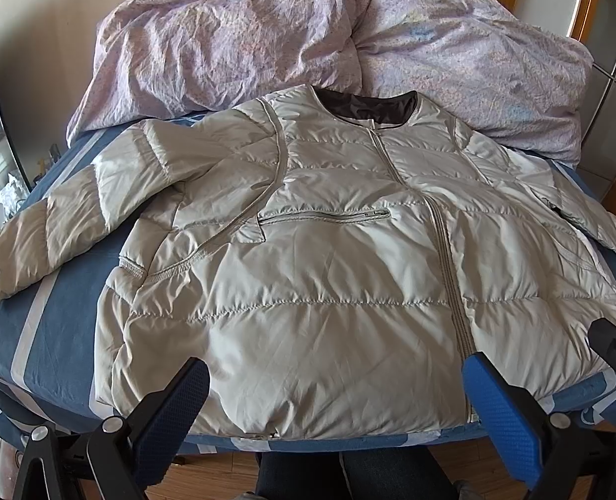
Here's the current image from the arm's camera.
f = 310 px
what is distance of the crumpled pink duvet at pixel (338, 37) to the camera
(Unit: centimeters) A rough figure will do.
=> Roughly 46 cm.
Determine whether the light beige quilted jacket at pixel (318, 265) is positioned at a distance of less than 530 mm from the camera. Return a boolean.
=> True
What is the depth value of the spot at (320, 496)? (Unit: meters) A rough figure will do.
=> Roughly 0.30 m.
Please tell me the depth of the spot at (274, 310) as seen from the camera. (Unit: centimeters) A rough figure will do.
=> Roughly 20 cm.
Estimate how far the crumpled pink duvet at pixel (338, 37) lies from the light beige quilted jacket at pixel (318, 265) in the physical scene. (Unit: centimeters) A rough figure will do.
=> Roughly 47 cm.
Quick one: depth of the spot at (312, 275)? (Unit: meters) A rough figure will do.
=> Roughly 0.22 m.
